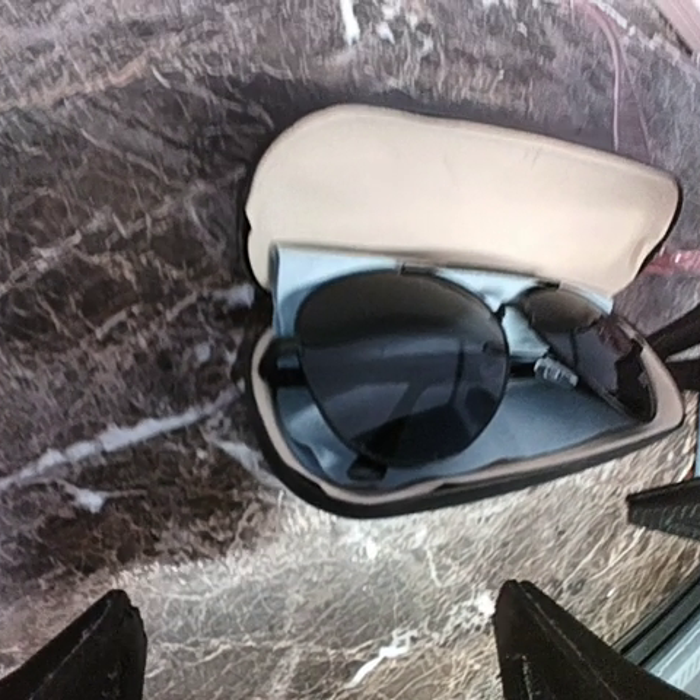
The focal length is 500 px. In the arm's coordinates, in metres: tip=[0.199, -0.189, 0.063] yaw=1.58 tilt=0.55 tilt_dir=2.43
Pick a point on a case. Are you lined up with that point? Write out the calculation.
Case: pixel (366, 181)
Spot straight below the gripper: (253, 533)
Offset right in the image ~ 0.022 m
Offset up in the image ~ 0.095 m
Image right, in the arm's axes = (cos(yaw), sin(yaw)) = (cos(1.58), sin(1.58)) = (-0.009, 1.000)
Image up, in the arm's axes = (-sin(yaw), cos(yaw)) = (-1.000, -0.009)
Move = offset right * image right + offset up * image up = 0.022 * (-0.009, 1.000) + 0.095 * (-1.000, -0.009) = (-0.095, 0.021) m
New position = tip + move = (0.199, -0.189) + (-0.095, 0.021) = (0.104, -0.168) m
Distance to move = sqrt((-0.095)**2 + 0.021**2) = 0.097 m
Lined up (within 0.02 m)? 0.097 >= 0.02, so no
